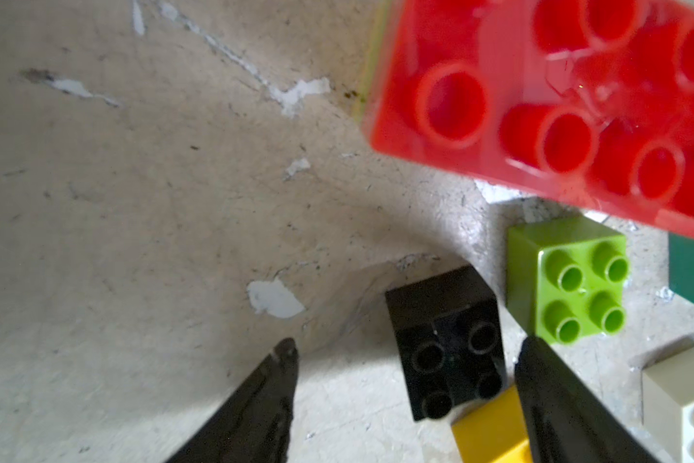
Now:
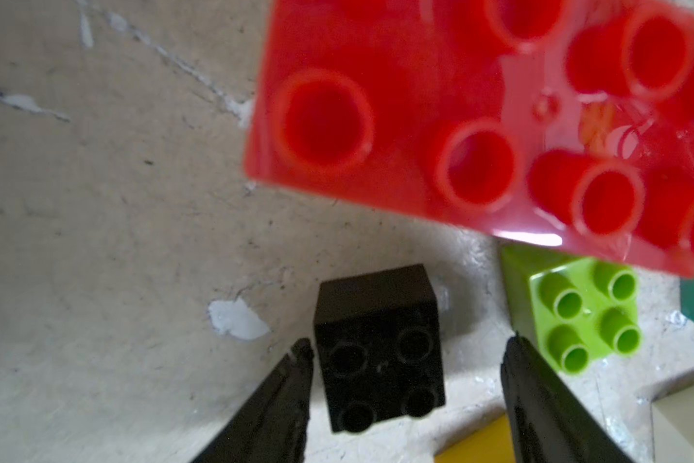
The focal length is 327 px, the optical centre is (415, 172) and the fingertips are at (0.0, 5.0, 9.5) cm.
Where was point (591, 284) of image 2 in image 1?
[589, 267]
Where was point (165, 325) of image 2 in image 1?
[205, 305]
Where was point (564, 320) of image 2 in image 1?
[564, 294]
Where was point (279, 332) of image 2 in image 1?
[313, 310]
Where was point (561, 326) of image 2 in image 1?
[558, 301]
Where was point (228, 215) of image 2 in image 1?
[269, 199]
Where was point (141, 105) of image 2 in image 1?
[189, 92]
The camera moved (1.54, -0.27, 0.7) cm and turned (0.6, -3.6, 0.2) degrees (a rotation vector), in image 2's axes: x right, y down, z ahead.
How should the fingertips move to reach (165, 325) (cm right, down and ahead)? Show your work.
Match in image 1: (205, 305)
Lens distortion: small
Corrected for the turn = (205, 305) rotated by (-0.6, 3.6, -0.2) degrees = (233, 305)
Parallax in x = 233 - 165 = 68 px
Pixels from centre = 233 - 415 = -182 px
Depth = (focal length · move right - pixels from centre · move ahead) / parallax = (327 · 1.54 - (-182) · 0.7) / 68 = (503.58 - (-127.4)) / 68 = 630.98 / 68 = 9.3 cm
Right of the camera ≈ -7.1 cm
Down from the camera ≈ 4.1 cm
From the fingertips = (right, down, depth) - fingertips = (-7.1, 4.1, 9.3) - (0.0, 5.0, 9.5) = (-7.1, -0.9, -0.2) cm
If I closed now, would that point be between the fingertips? no
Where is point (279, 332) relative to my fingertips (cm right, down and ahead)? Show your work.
Match in image 1: (313, 310)
Lens distortion: small
Corrected for the turn = (313, 310) rotated by (-0.6, 3.6, -0.2) degrees = (335, 312)
Parallax in x = 335 - 279 = 56 px
Pixels from centre = 335 - 415 = -80 px
Depth = (focal length · move right - pixels from centre · move ahead) / parallax = (327 · 1.54 - (-80) · 0.7) / 56 = (503.58 - (-56)) / 56 = 559.58 / 56 = 10.0 cm
Right of the camera ≈ -4.2 cm
Down from the camera ≈ 4.6 cm
From the fingertips = (right, down, depth) - fingertips = (-4.2, 4.6, 10.0) - (0.0, 5.0, 9.5) = (-4.2, -0.4, 0.5) cm
If I closed now, would that point be between the fingertips? maybe
